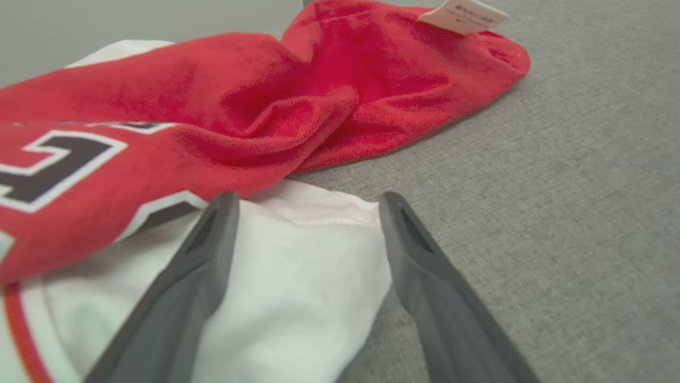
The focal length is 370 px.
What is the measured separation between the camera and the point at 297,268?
0.319 ft

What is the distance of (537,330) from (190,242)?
0.103 meters

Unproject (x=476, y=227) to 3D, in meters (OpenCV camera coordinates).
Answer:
(0.050, 0.013, 0.138)

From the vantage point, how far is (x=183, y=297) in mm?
68

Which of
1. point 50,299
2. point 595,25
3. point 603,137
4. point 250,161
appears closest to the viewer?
point 50,299

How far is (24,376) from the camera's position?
70mm

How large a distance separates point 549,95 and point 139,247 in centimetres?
19.3

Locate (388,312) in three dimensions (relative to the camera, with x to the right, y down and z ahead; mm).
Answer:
(15, 38, 118)

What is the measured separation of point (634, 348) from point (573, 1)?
257 mm

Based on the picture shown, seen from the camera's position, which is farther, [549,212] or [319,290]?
[549,212]

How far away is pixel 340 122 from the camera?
5.86 inches

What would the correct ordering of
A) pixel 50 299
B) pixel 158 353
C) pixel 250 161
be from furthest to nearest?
pixel 250 161 > pixel 50 299 > pixel 158 353

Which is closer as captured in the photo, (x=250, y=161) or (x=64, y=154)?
(x=64, y=154)

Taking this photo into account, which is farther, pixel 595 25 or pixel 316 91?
pixel 595 25

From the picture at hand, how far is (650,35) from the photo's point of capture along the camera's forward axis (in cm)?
22.3

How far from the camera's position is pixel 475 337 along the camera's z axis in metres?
0.065

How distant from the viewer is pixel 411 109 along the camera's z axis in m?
0.163

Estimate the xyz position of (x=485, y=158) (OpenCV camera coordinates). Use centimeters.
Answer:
(6.2, -1.4, 16.0)

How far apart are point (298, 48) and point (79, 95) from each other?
8.4 centimetres

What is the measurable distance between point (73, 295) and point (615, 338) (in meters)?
0.150

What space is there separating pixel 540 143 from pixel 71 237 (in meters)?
0.174

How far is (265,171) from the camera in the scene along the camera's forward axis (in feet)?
0.406

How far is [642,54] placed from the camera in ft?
0.684
